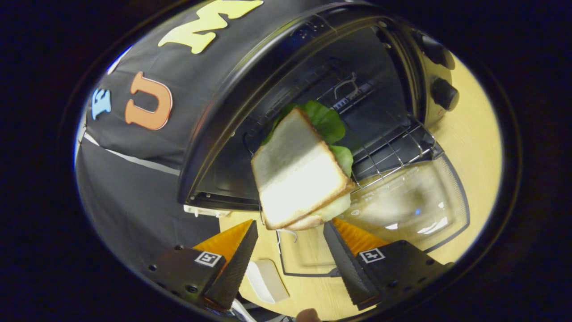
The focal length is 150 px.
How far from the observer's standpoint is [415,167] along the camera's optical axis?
13.5cm

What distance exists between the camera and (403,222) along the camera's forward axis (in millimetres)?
127

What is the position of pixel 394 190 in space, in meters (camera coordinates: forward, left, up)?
(0.151, -0.135, -0.035)

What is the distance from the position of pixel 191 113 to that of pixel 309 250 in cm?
60.2

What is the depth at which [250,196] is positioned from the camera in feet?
0.688

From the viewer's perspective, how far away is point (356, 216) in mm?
178

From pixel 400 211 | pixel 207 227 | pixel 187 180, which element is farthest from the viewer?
pixel 207 227

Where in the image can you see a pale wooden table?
(473, 147)

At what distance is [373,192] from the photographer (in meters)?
0.172

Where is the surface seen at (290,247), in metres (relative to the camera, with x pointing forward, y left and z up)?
(0.247, -0.001, -0.183)

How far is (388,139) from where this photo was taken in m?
0.160

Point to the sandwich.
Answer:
(299, 174)

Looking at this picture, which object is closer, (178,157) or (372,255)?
(372,255)

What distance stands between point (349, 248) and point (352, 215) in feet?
0.370

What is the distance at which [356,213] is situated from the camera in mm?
180

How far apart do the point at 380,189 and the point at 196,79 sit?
589mm

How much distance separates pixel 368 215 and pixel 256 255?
29.6cm

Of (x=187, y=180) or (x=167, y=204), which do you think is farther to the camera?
(x=167, y=204)

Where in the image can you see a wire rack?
(393, 152)

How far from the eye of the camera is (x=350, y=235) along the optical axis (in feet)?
0.324

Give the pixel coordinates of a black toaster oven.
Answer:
(268,84)
